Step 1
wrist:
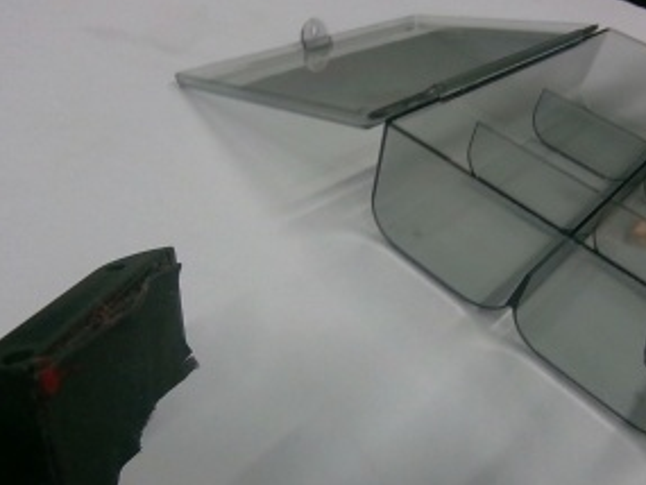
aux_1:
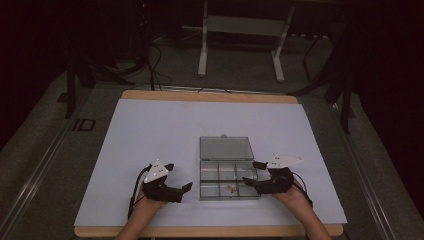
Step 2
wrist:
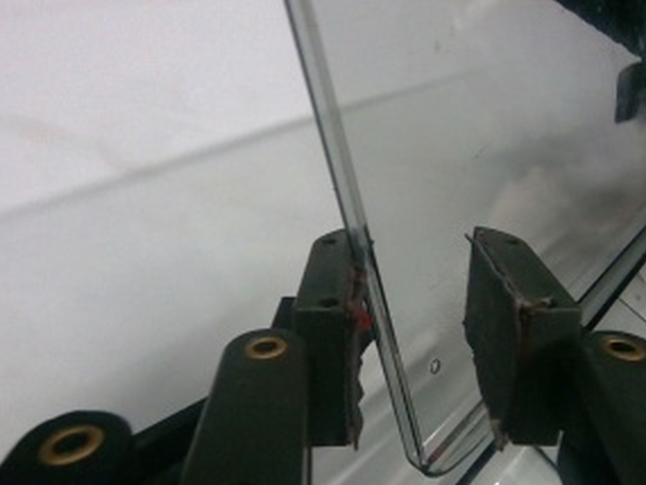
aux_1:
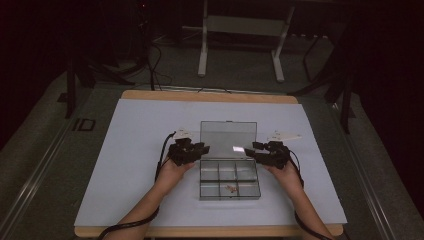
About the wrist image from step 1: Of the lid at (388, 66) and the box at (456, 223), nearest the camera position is the box.
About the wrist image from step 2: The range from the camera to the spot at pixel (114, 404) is 0.140 meters.
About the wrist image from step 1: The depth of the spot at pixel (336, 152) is 0.216 meters.
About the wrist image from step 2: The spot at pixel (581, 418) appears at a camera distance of 0.061 meters.
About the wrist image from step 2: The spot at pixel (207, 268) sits 0.175 meters from the camera.
